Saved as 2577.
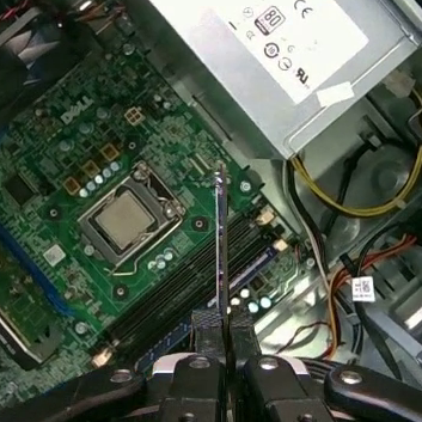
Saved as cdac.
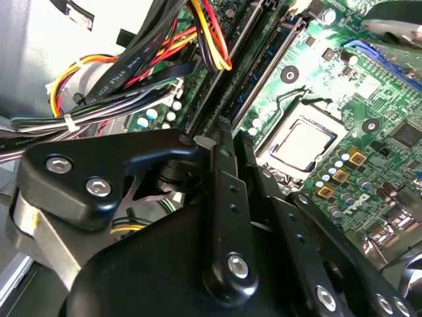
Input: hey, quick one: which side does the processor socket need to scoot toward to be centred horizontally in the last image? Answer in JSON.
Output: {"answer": "left"}
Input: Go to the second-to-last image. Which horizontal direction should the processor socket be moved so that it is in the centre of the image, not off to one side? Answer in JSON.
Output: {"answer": "right"}
